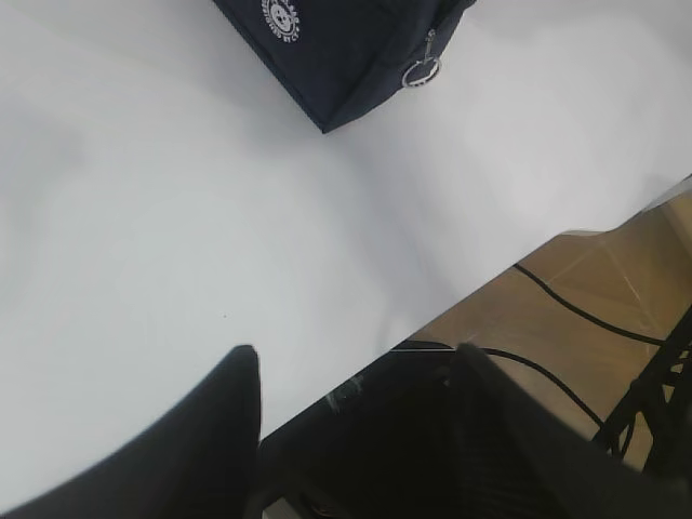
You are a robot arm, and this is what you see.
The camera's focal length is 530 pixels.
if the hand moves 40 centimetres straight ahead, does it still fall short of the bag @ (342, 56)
no
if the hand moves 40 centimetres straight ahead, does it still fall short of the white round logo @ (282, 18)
no
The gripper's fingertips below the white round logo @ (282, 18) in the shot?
yes
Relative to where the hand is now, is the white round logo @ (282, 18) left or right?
left
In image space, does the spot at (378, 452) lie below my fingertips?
yes
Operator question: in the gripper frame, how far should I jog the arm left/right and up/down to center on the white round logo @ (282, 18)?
left 4.6 centimetres, then up 8.4 centimetres
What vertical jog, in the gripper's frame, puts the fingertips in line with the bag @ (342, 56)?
up 6.1 centimetres
